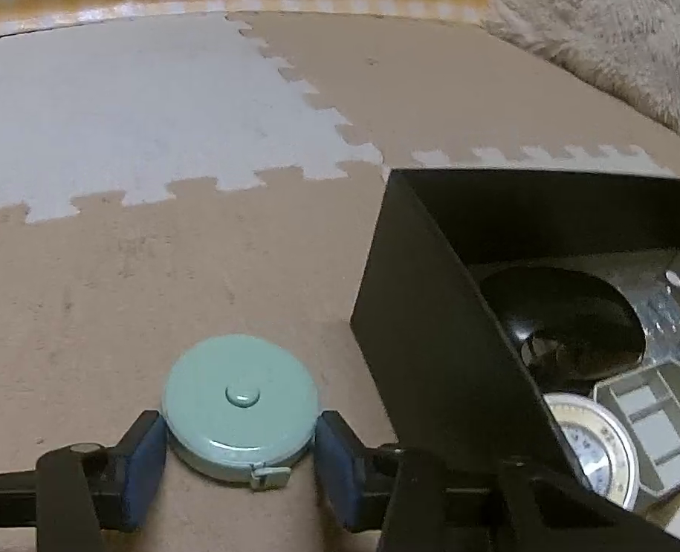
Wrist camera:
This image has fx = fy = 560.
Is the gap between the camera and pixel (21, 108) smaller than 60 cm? Yes.
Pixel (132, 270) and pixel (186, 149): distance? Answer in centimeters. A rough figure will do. 10 cm.
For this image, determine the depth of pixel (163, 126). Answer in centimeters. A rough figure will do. 31 cm.
